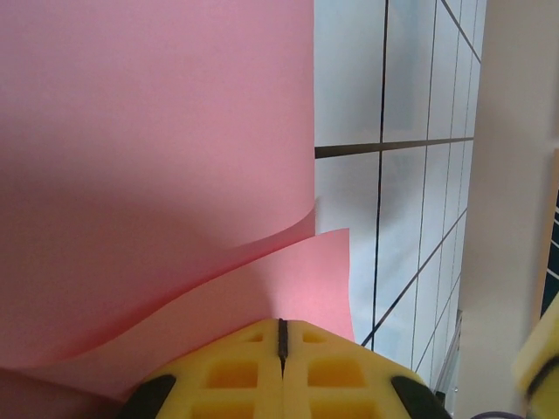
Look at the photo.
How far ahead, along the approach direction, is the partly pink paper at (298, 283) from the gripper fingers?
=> Approx. 0.021 meters.
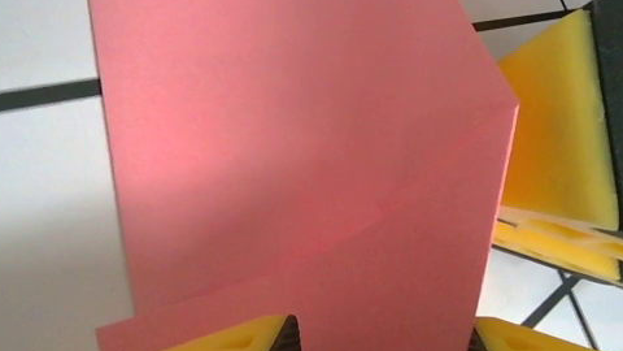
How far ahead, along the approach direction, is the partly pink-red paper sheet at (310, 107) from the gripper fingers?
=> Approx. 0.059 meters.
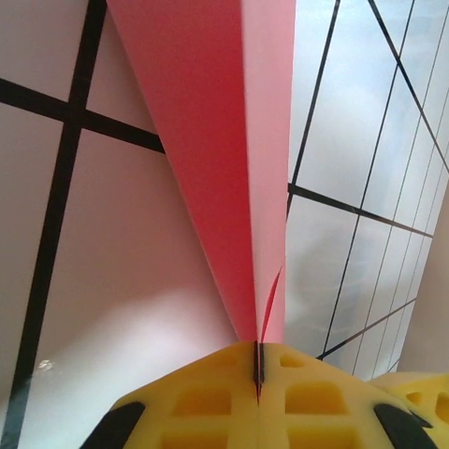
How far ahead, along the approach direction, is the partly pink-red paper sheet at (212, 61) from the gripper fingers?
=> Approx. 0.036 meters.
